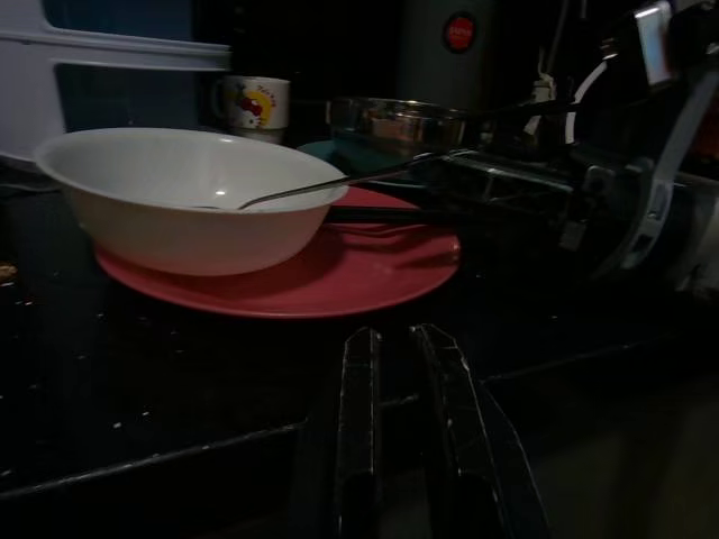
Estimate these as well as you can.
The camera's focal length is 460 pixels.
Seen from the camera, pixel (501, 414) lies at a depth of 0.08 m.
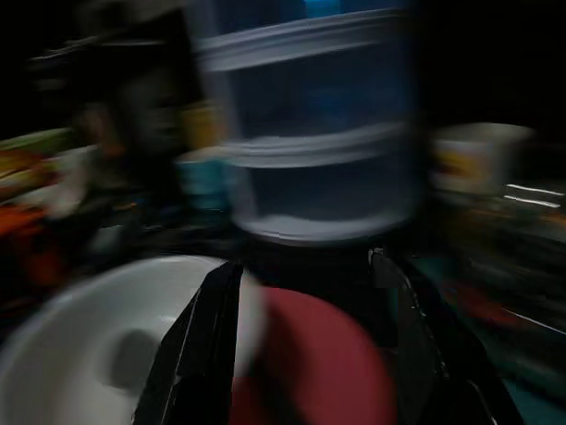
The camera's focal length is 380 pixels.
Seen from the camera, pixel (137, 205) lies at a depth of 0.57 m.
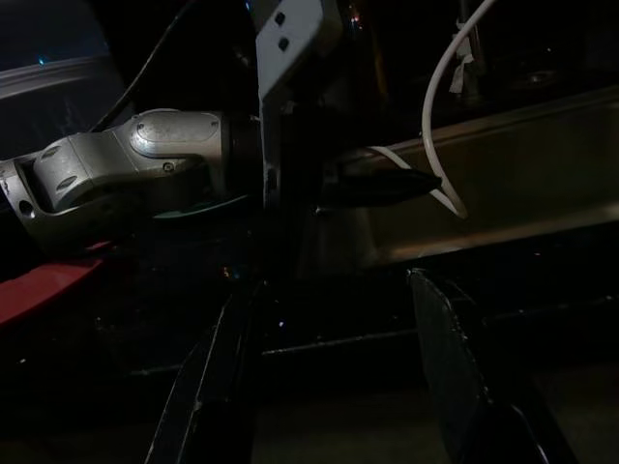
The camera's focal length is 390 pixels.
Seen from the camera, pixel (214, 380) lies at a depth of 0.07 m.
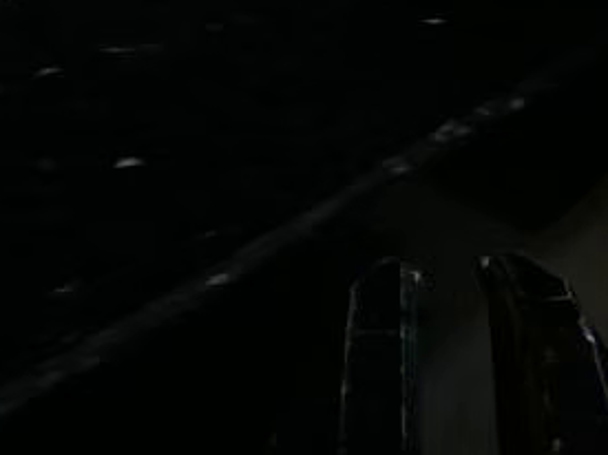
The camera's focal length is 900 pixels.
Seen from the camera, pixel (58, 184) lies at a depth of 0.12 m.
